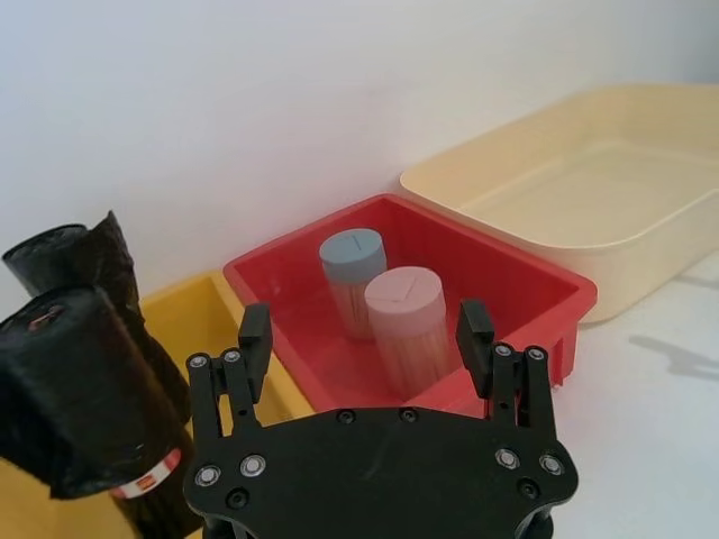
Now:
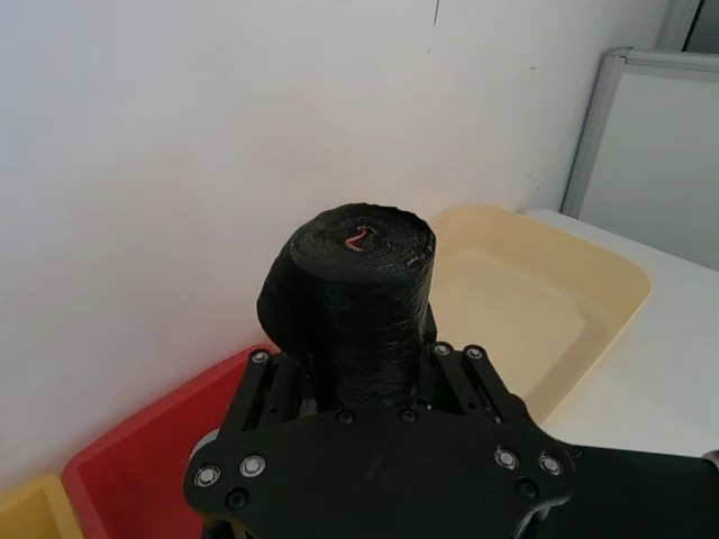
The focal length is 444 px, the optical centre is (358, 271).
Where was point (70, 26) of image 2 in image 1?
out of view
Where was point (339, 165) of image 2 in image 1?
[449, 32]
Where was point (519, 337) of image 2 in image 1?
[661, 205]
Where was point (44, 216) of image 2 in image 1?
[209, 49]
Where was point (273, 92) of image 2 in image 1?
out of view
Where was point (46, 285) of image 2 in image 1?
[211, 111]
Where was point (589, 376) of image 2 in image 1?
out of view
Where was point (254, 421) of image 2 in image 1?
on the gripper
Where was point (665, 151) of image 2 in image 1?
out of view
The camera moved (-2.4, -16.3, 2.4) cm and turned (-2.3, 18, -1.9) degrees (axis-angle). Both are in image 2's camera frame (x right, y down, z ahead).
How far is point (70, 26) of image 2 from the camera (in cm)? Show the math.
Match in image 1: out of view, so can't triangulate
Depth ~ 24.1 cm
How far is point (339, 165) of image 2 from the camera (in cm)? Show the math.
Match in image 1: (449, 32)
Lens distortion: small
With the camera's turn undone = (449, 32) rotated by (2.3, -18, 1.9) degrees = (317, 14)
Parallax in y = 14 - 165 = -151 px
Pixels from centre = 14 - 271 = -257 px
Depth = (focal length * move down - pixels from centre * move ahead) / parallax = (444 * (-16.3) - (-257) * 2.4) / (-151) = (-7237.2 - (-616.8)) / (-151) = -6620.4 / (-151) = 43.8 cm
